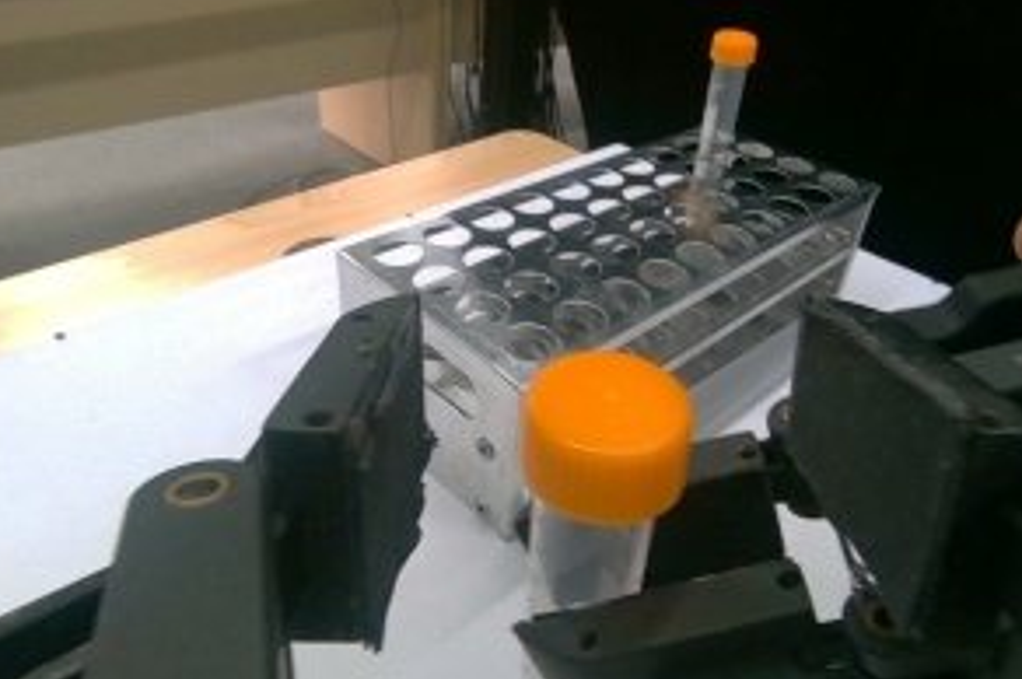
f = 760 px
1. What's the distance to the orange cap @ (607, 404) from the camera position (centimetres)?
About 9.3 centimetres.
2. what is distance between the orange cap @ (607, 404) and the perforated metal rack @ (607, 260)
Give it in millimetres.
About 203 millimetres.
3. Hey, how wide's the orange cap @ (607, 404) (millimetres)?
About 20 millimetres.
